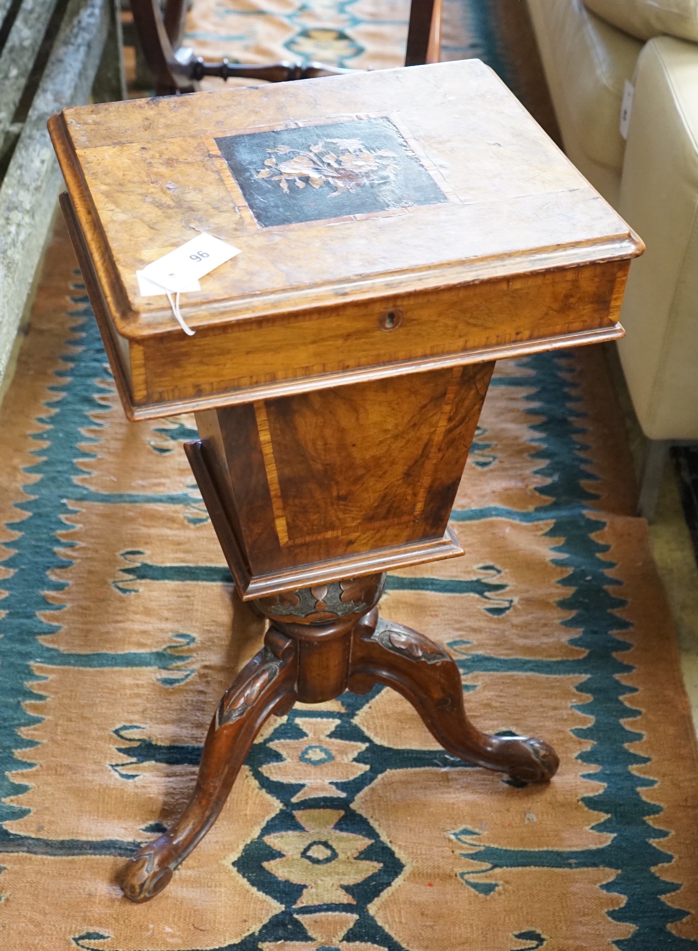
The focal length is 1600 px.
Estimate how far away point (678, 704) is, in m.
1.774
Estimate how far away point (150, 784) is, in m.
1.676
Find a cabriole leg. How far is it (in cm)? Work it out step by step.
Location: (218, 763)
Edges: (138, 900), (290, 641)
Size in the image = sqrt((290 - 138)^2 + (900 - 641)^2) = 300 px
Physical size ≈ 29.0 cm
Distance from the camera = focal length * physical size / size in the image = 1600 * 29.0 / 300 = 154.7 cm
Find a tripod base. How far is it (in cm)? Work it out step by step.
Location: (324, 678)
Edges: (119, 880), (446, 655)
Size in the image = sqrt((446 - 119)^2 + (880 - 655)^2) = 397 px
Physical size ≈ 38.5 cm
Distance from the camera = focal length * physical size / size in the image = 1600 * 38.5 / 397 = 155.2 cm
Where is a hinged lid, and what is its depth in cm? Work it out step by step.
Location: (325, 193)
Edges: (73, 198), (592, 188)
Size in the image = sqrt((592 - 73)^2 + (198 - 188)^2) = 519 px
Physical size ≈ 40.2 cm
Distance from the camera = focal length * physical size / size in the image = 1600 * 40.2 / 519 = 123.9 cm
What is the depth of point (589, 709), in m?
1.772
